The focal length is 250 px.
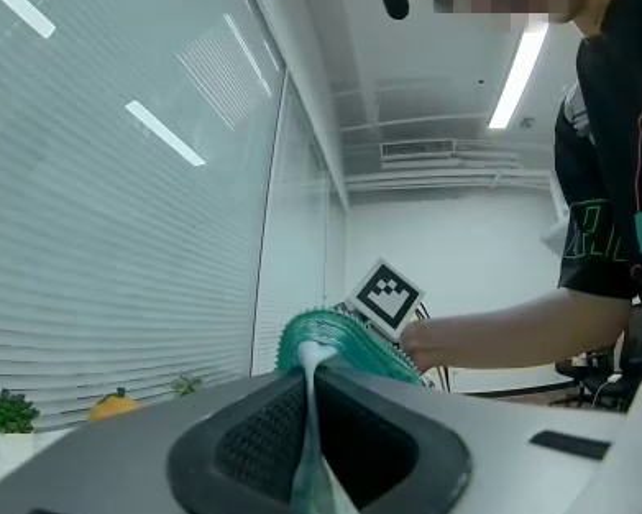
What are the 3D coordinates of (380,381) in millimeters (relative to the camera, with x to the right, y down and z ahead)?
(21, 44, 83)

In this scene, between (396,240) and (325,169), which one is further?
(396,240)

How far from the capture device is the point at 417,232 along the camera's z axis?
3.153 m

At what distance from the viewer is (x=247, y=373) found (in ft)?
2.740

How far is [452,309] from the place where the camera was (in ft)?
9.279

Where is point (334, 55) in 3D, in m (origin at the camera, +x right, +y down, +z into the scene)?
(0.161, -2.028, 2.057)

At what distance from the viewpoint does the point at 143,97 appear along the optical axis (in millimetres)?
409

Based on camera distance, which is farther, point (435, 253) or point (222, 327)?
point (435, 253)

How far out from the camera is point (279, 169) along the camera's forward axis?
3.745 feet

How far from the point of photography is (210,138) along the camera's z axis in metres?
0.656

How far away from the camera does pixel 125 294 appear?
0.409m

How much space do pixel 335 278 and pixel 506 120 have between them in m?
2.315

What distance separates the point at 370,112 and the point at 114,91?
2.890 m

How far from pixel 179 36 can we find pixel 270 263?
852 millimetres

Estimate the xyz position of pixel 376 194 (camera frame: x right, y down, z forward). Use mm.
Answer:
(799, -880, 3423)

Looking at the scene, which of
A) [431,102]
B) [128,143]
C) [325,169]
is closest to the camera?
[128,143]

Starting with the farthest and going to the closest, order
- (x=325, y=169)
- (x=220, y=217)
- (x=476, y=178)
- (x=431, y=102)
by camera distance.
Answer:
(x=476, y=178)
(x=431, y=102)
(x=325, y=169)
(x=220, y=217)

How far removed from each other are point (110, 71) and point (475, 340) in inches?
29.12

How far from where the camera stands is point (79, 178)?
304mm

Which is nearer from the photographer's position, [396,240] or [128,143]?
[128,143]

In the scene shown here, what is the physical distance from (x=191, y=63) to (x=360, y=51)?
2.139 metres

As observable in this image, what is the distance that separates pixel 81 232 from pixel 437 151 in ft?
10.430

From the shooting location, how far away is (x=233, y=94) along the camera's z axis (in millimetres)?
751
